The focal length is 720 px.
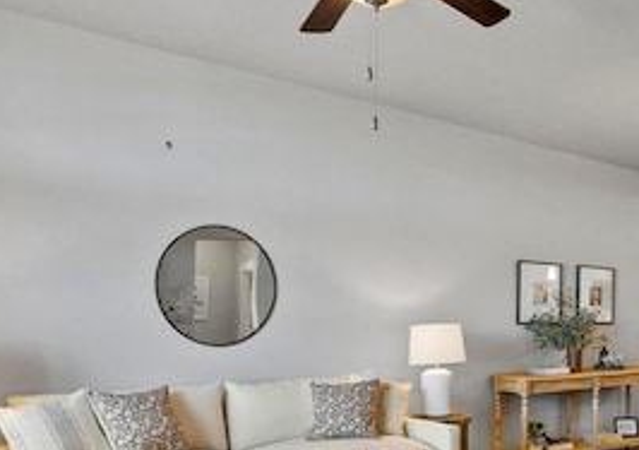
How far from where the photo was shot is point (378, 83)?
15.8 feet

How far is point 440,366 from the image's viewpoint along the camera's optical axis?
204 inches

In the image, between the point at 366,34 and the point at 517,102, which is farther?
the point at 517,102

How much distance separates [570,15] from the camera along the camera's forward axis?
3.52m

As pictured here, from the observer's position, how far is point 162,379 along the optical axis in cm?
437

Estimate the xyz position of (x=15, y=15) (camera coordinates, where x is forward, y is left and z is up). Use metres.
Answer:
(4.26, 1.44, 0.99)

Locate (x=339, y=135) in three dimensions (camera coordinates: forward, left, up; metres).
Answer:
(5.11, -0.18, 0.58)

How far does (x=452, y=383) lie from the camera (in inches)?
208

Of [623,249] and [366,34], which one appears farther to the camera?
[623,249]

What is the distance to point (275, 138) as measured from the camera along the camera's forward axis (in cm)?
488

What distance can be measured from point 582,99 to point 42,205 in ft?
10.8

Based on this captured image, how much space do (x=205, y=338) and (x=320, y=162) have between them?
1388 millimetres

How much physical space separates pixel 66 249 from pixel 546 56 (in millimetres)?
2805

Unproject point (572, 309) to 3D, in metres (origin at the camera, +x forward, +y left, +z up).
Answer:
(6.00, -2.22, -0.72)

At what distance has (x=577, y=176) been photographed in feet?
20.6

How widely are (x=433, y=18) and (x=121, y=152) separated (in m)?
1.89

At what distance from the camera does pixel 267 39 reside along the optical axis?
14.0 feet

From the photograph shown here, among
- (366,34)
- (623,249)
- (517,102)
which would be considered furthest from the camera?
(623,249)

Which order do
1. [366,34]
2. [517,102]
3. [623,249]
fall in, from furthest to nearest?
[623,249] > [517,102] > [366,34]

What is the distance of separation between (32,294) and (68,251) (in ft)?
0.94

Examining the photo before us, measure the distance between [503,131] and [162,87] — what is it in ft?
8.36

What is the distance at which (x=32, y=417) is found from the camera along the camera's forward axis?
3600 mm
